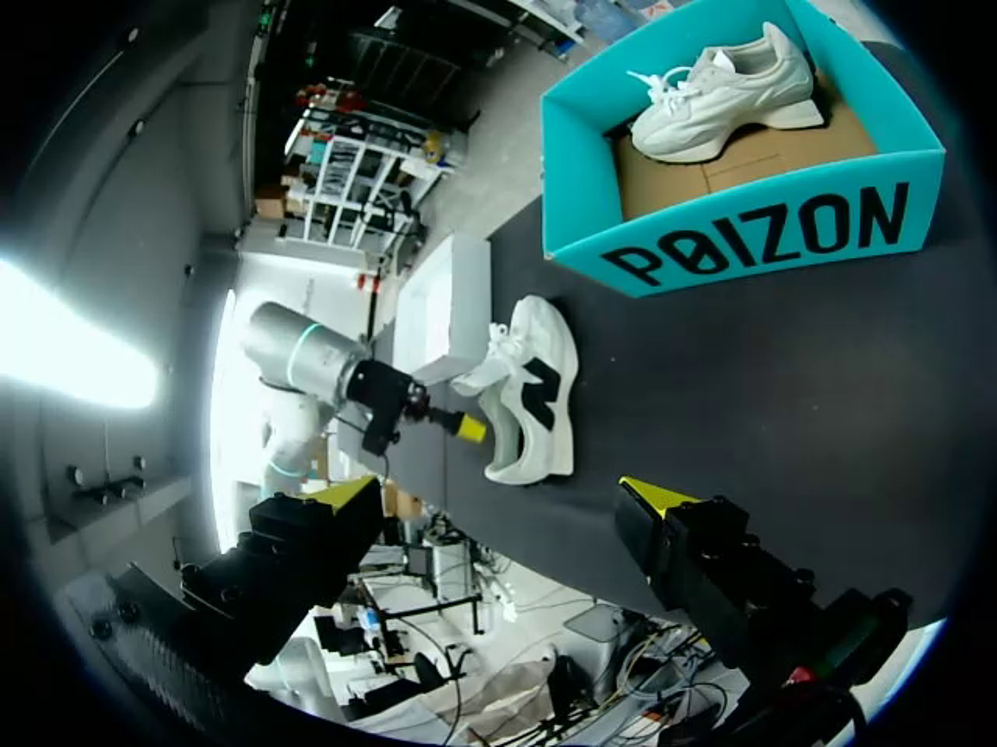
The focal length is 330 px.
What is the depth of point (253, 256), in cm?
375.2
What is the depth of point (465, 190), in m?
2.780
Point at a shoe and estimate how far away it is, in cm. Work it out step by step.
Location: (524, 377)
Endpoints: (499, 325), (554, 474)
Apparent span = sqrt((554 - 499)^2 + (474 - 325)^2) = 159 px
Real span ≈ 24.1 cm
Distance = focal length * real span / apparent span = 330 * 24.1 / 159 = 50.0 cm
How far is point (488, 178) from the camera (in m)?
2.445
